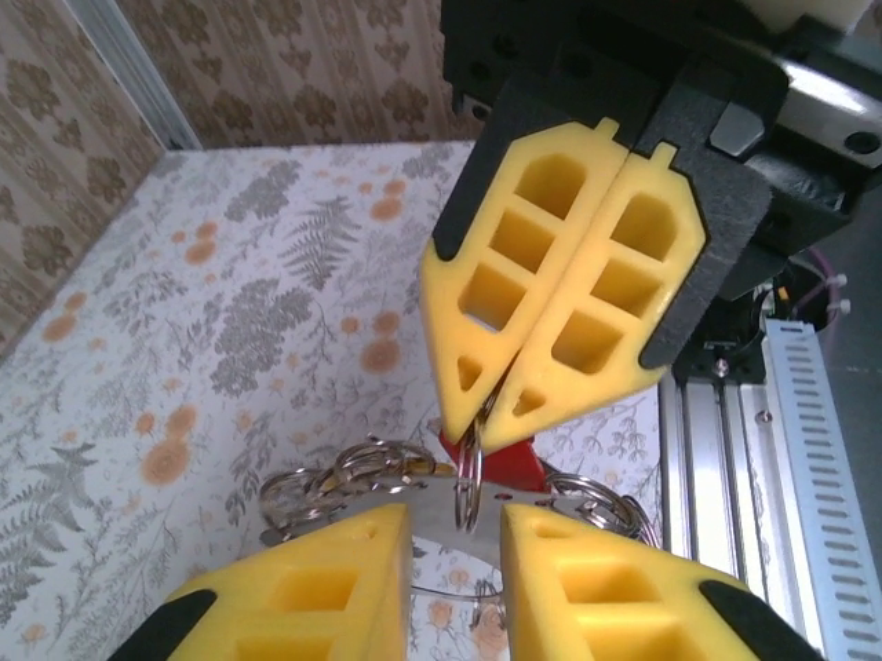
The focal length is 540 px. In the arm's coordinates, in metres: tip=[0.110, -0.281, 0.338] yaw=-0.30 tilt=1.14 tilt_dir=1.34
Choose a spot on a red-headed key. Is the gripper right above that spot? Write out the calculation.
Red-headed key: pixel (509, 464)
Spot straight below the gripper: below the picture
Offset right in the picture ≈ 0.009 m
Offset up in the picture ≈ 0.018 m
Picture right, in the arm's axes = (cos(yaw), sin(yaw)) = (cos(-0.30), sin(-0.30)) = (0.955, -0.296)
Picture up, in the arm's axes = (-sin(yaw), cos(yaw)) = (0.296, 0.955)
Move = offset right × picture right + offset up × picture up = 0.009 × (0.955, -0.296) + 0.018 × (0.296, 0.955) = (0.014, 0.015) m
Goal = tip + move = (0.110, -0.281) + (0.014, 0.015) = (0.124, -0.266) m
Length of the move = √(0.014² + 0.015²) = 0.021 m
Lined up (within 0.02 m)? 0.021 ≥ 0.02, so no
